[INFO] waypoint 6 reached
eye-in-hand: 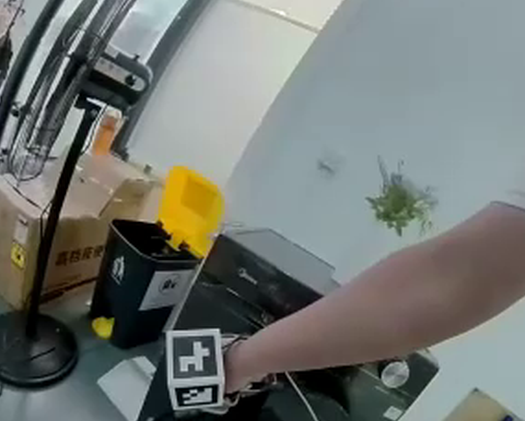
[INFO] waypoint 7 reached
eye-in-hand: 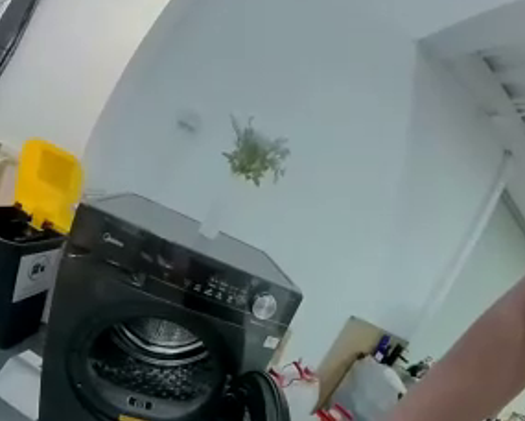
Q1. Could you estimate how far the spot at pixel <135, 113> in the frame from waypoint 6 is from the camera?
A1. Roughly 189.6 cm

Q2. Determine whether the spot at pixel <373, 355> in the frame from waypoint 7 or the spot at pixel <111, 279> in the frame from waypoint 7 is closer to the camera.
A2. The spot at pixel <111, 279> in the frame from waypoint 7

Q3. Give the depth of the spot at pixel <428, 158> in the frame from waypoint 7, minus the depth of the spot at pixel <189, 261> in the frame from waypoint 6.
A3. 38.5 cm

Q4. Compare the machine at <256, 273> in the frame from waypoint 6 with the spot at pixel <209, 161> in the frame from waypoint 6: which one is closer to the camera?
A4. The machine at <256, 273> in the frame from waypoint 6

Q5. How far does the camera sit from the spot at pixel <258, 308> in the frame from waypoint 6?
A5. Roughly 55.4 cm

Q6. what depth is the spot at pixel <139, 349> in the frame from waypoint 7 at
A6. Roughly 85.1 cm

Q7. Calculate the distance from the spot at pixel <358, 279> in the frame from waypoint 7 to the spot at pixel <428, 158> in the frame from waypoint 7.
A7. Roughly 88.1 cm

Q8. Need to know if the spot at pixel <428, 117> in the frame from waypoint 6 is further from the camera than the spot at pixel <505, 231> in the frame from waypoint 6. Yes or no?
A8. Yes

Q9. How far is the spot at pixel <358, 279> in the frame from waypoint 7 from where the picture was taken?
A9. Roughly 155.2 cm

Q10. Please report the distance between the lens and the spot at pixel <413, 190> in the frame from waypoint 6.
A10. Roughly 67.8 cm

